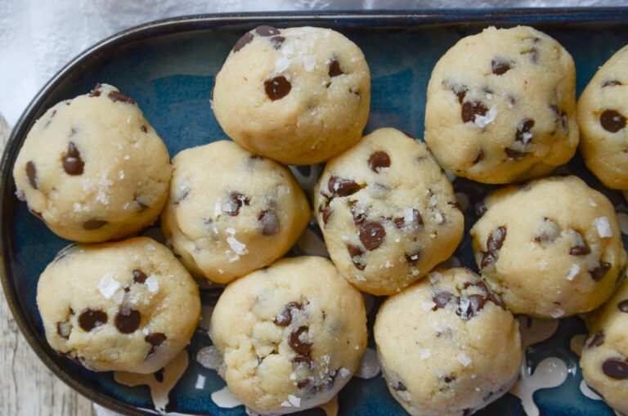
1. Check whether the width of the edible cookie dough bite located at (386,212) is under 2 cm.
Nope
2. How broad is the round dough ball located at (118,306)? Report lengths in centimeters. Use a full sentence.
In reality, the round dough ball located at (118,306) is 3.8 cm wide.
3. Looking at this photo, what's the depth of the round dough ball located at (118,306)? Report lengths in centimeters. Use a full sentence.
From the viewpoint of this photo, the round dough ball located at (118,306) is 24.6 cm away.
